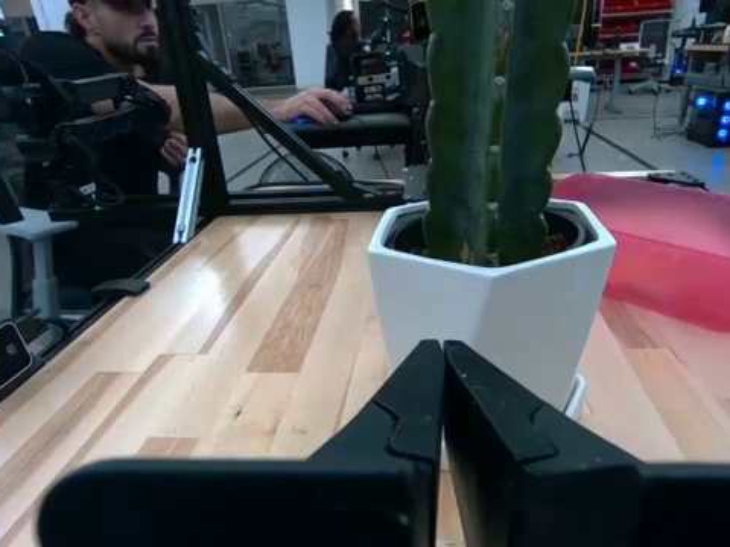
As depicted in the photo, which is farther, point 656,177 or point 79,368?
point 656,177

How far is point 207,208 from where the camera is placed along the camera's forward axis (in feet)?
2.595

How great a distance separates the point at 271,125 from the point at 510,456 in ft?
2.382

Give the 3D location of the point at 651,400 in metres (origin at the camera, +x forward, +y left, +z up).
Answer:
(0.339, -0.205, -0.091)

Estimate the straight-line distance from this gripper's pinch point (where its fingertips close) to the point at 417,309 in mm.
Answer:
158

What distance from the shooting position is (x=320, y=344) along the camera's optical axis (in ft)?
1.451

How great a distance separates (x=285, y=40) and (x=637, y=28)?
349.2 cm

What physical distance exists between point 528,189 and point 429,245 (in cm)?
6.6

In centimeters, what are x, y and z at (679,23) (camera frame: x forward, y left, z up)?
(462.4, -307.1, 244.9)

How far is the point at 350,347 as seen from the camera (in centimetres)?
43.6

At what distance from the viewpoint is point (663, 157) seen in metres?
4.164

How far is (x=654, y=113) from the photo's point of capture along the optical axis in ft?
16.069

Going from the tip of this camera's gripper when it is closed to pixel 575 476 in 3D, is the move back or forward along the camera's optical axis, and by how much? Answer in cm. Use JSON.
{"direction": "back", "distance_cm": 6.5}

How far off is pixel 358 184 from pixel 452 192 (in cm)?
55.0

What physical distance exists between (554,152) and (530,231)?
0.043 metres

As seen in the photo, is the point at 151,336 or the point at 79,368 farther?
the point at 151,336

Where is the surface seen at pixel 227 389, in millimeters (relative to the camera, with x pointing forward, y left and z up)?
(395, 108, -91)

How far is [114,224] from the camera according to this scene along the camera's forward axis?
84.8 centimetres

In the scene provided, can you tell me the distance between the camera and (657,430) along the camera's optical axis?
0.312 metres

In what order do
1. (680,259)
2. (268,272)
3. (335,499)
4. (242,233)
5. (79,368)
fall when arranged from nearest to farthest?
(335,499), (680,259), (79,368), (268,272), (242,233)

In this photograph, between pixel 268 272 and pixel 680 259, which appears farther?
pixel 268 272

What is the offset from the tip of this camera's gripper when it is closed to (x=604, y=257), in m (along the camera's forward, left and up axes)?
(0.136, -0.105, 0.027)

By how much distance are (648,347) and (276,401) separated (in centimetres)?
30.4

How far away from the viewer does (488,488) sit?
0.226ft

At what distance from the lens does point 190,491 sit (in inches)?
1.39

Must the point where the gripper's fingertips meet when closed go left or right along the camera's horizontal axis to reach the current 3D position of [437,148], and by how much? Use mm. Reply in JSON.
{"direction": "right", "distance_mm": 22}

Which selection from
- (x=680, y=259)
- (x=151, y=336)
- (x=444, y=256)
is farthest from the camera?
(x=151, y=336)
